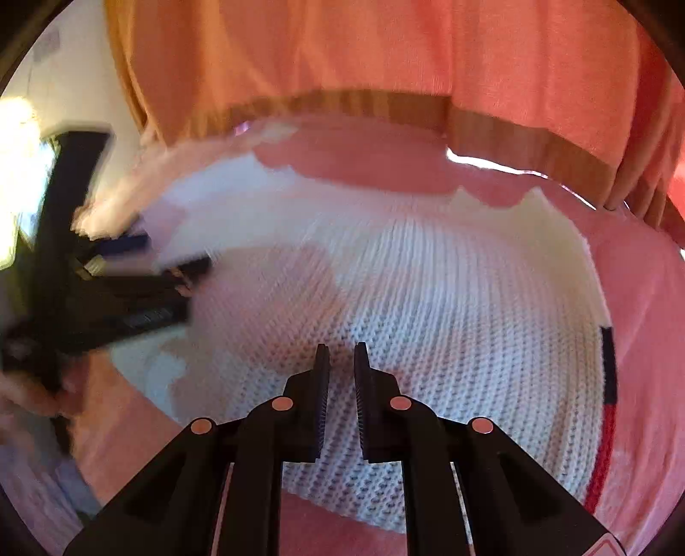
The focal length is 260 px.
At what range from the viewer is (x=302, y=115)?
1.349 feet

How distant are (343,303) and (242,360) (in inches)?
2.74

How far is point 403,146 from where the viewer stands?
332 millimetres

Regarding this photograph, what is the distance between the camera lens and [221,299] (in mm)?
166

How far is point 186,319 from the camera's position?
135mm

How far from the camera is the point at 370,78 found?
31.1cm

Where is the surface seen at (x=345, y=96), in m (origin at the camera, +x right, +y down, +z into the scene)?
(0.006, -0.313, 0.356)

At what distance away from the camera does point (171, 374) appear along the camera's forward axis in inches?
5.43

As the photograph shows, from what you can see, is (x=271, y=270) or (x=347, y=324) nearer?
(x=347, y=324)

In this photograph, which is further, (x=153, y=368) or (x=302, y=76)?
(x=302, y=76)

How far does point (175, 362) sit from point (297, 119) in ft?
1.481

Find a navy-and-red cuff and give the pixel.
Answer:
[608, 385]

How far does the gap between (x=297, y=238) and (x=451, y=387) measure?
145mm

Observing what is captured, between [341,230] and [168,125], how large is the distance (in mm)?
540

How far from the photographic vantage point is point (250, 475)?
1.89 inches

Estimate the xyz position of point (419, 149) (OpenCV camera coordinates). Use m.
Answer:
(0.110, -0.190, 0.326)

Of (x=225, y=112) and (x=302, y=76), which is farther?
(x=225, y=112)

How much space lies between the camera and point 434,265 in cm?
16.9
